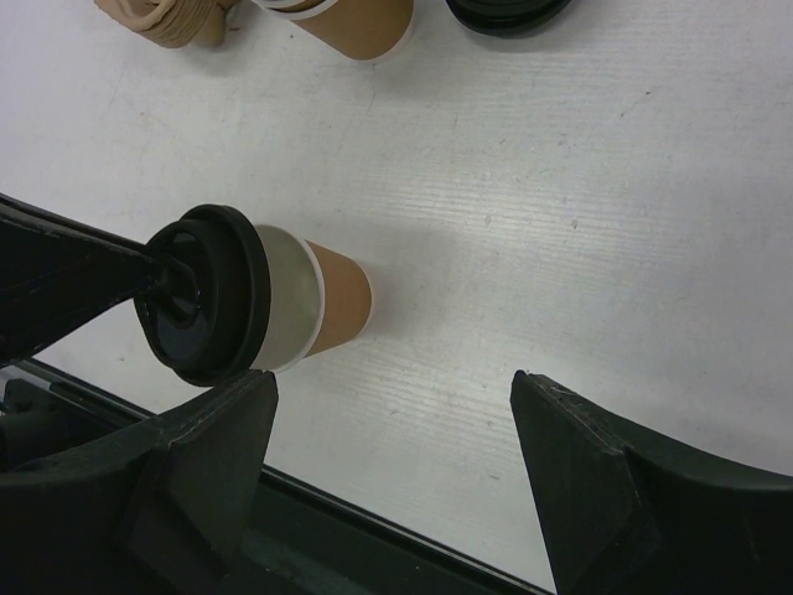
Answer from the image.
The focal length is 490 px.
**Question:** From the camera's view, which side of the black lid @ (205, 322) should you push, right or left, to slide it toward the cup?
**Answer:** left

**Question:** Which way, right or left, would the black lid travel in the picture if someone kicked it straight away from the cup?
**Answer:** left

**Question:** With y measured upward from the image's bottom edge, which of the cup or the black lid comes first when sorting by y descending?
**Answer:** the cup

